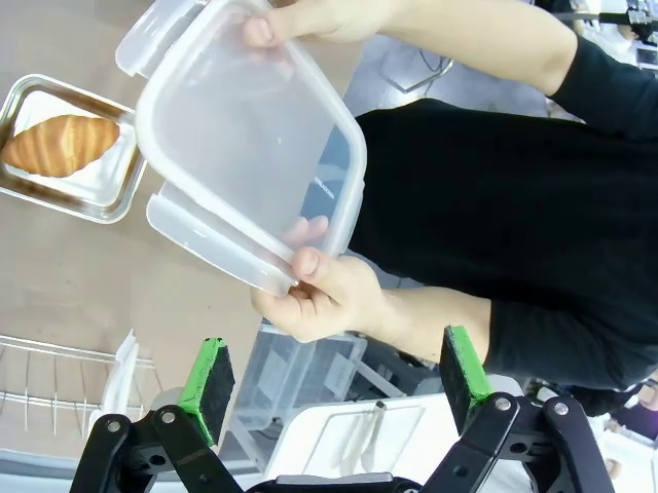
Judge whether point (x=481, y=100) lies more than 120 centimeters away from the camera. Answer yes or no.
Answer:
Yes.
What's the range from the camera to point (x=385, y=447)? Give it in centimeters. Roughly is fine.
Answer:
Maybe 96 centimeters.
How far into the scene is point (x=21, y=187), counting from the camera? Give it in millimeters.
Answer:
Its depth is about 319 millimeters.
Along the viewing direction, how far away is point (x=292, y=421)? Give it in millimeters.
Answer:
705 millimeters from the camera.
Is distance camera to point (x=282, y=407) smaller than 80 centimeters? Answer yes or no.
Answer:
No.
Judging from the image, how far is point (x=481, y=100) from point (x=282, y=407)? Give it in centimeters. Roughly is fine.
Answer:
It comes to 220 centimeters.
